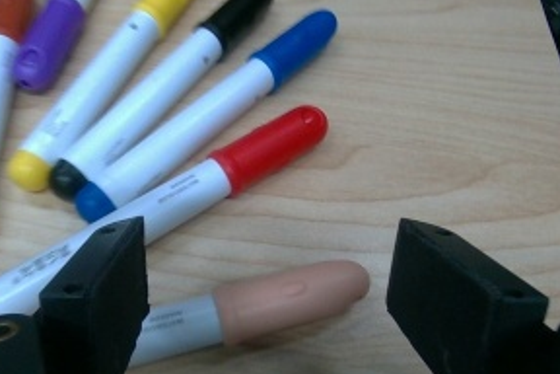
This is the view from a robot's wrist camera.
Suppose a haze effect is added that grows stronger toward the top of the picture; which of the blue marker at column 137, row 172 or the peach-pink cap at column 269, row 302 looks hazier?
The blue marker
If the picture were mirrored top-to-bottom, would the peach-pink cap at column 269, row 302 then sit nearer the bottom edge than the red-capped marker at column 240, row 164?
No
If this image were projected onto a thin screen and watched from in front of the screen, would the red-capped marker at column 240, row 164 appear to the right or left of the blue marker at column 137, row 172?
Right
